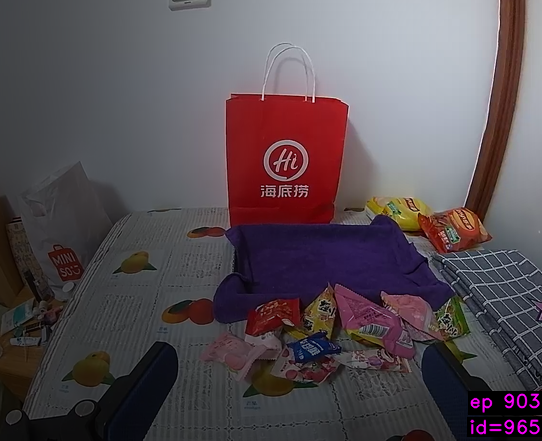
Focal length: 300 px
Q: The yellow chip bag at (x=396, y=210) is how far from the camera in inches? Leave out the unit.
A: 24.8
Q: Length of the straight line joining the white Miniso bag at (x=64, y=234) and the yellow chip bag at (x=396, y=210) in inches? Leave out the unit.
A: 29.5
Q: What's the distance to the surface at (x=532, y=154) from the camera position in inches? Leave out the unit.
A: 20.6
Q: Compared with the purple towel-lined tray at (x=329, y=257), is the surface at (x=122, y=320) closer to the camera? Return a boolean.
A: True
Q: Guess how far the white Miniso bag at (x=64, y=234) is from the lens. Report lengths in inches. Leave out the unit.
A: 21.4
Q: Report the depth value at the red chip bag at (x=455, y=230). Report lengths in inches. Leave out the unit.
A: 22.4
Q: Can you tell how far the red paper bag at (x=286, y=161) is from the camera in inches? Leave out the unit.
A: 22.0
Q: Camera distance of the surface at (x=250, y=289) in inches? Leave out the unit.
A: 17.5
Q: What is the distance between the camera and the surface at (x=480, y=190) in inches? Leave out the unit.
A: 28.0
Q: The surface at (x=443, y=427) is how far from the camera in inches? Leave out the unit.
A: 9.1
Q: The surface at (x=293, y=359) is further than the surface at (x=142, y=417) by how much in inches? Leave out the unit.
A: 10.1
